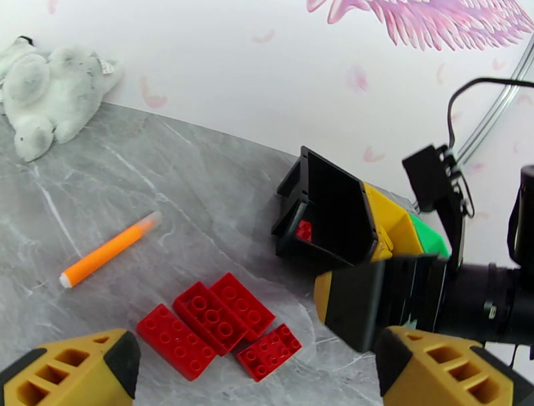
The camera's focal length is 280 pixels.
the orange marker at [106, 250] forward offset from fingertips along the gripper's pointing direction (cm) = 12.8
TCP lateral offset to the orange marker at [106, 250] (cm) = left 14.2
